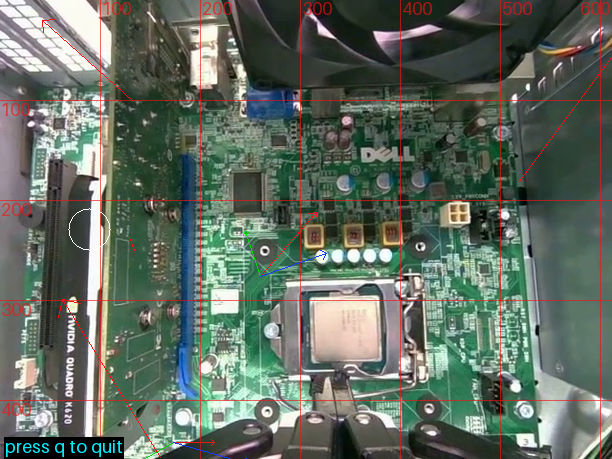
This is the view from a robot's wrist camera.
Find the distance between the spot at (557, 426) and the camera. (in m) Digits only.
0.181
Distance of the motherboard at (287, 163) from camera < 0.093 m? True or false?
false
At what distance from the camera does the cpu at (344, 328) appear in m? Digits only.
0.175
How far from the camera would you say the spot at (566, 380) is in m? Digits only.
0.166
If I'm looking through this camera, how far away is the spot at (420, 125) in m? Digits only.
0.191
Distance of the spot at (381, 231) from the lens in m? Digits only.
0.180
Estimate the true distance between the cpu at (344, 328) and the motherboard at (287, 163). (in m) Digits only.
0.085
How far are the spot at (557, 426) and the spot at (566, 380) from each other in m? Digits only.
0.032
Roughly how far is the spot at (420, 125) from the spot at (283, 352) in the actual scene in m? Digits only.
0.131
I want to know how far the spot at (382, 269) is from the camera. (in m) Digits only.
0.182
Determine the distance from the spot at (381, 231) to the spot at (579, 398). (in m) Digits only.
0.126
